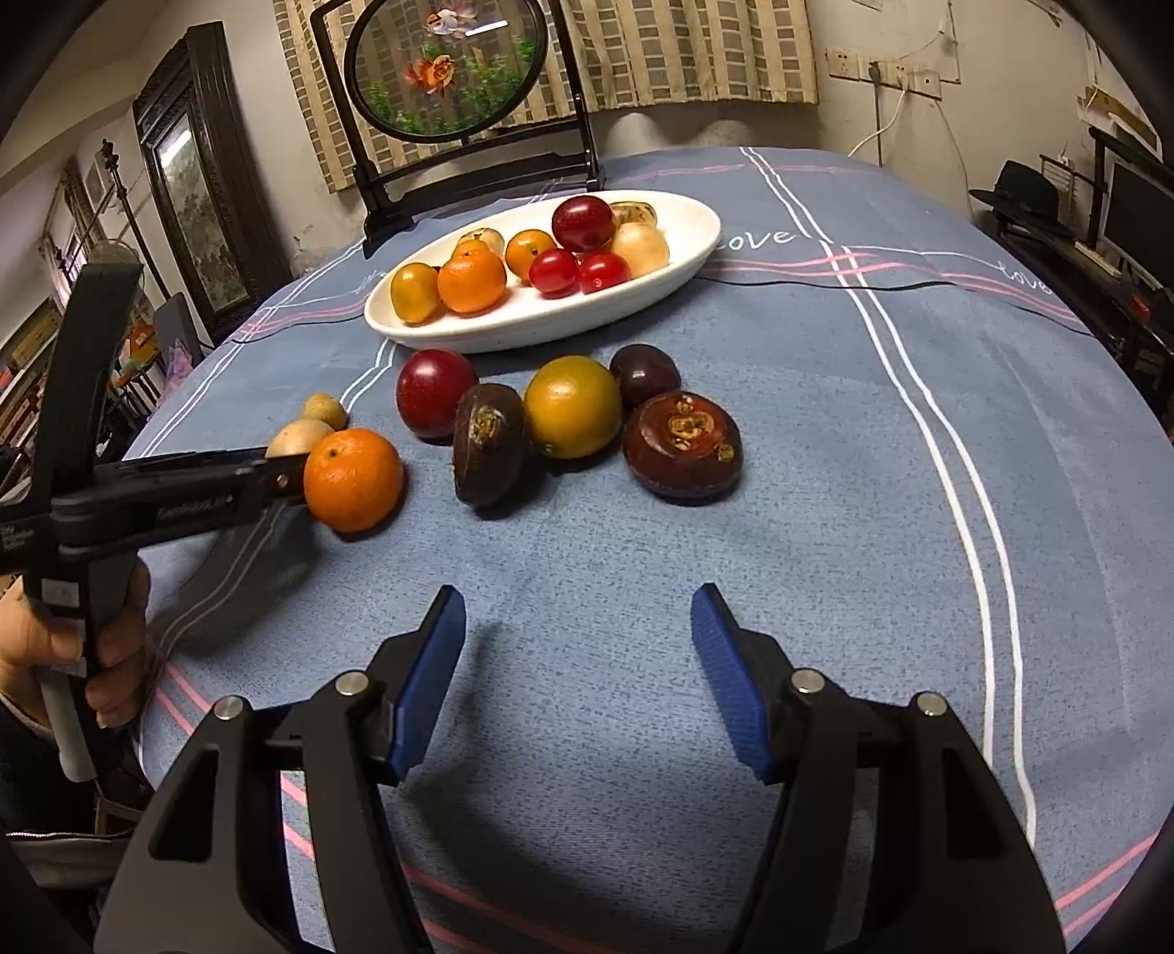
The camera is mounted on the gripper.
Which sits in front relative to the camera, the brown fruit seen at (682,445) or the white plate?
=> brown fruit
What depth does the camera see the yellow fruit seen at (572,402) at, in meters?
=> 0.154
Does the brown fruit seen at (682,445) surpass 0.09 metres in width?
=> No
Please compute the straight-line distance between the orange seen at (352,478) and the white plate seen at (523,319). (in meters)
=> 0.104
